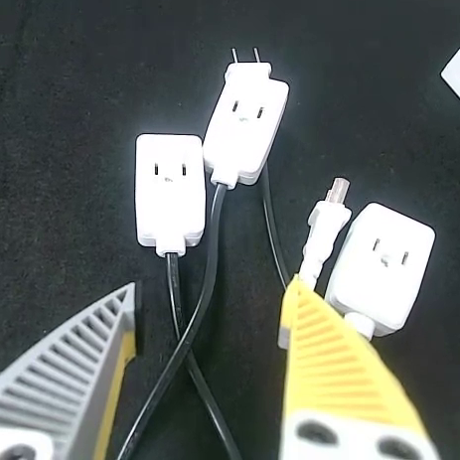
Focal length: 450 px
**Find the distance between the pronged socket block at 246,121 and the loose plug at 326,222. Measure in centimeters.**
5.7 centimeters

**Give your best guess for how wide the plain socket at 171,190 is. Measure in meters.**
0.030 meters

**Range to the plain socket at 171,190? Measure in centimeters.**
19.0 centimeters

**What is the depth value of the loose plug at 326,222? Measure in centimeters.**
19.0 centimeters

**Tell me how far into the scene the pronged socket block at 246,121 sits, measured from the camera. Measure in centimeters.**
20.6 centimeters

